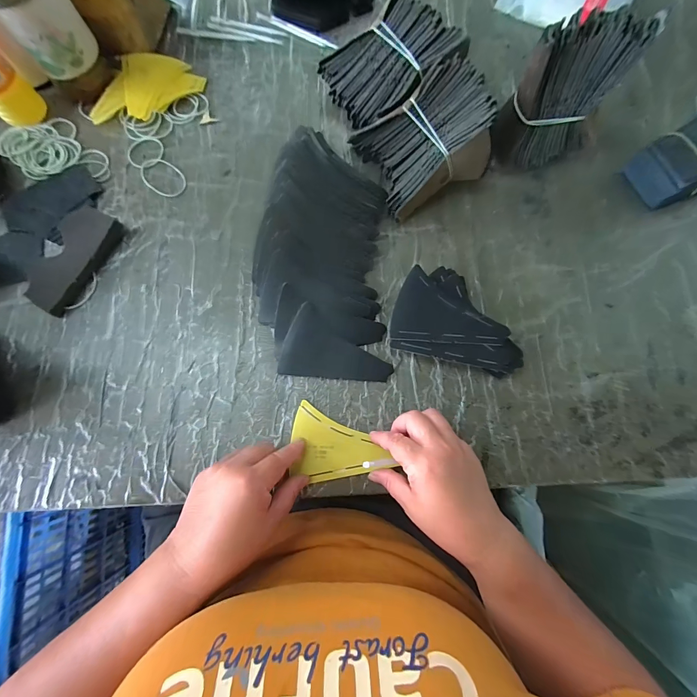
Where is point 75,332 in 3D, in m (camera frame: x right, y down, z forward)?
(-0.309, -0.018, 0.373)

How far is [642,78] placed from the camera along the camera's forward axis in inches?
17.81

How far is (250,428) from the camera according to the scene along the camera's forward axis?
0.353 m

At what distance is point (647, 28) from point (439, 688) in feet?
1.829

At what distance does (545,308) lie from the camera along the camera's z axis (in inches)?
15.24

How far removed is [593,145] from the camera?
1.418 feet

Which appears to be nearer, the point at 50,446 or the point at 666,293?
the point at 50,446

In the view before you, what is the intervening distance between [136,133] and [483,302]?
0.490 meters

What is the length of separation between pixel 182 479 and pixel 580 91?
1.932 feet

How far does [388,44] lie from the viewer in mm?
389

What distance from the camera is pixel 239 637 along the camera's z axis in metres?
0.207

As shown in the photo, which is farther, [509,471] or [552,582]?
[509,471]

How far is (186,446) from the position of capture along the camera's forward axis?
34.8 cm

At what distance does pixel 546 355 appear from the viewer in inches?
14.75

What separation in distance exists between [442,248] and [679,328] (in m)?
0.291

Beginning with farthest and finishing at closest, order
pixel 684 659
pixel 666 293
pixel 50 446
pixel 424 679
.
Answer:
pixel 684 659, pixel 666 293, pixel 50 446, pixel 424 679

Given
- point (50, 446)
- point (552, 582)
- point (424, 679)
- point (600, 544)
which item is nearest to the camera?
point (424, 679)

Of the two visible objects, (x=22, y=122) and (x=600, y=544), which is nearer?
(x=22, y=122)

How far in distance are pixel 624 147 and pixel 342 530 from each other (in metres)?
0.595

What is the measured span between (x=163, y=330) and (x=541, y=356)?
1.412 feet

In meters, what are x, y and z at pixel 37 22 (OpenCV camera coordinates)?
(-0.325, -0.341, 0.344)

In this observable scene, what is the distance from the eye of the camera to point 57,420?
1.151 ft

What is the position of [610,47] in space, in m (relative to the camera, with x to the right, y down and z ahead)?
(0.256, -0.295, 0.322)
